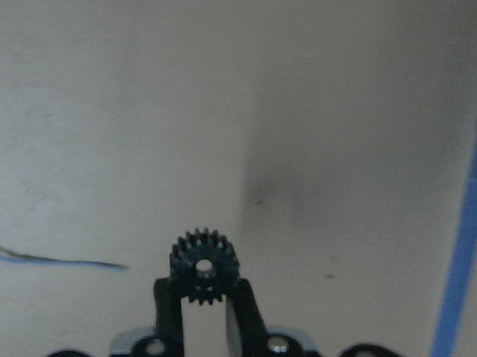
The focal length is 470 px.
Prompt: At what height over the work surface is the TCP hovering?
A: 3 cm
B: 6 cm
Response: B

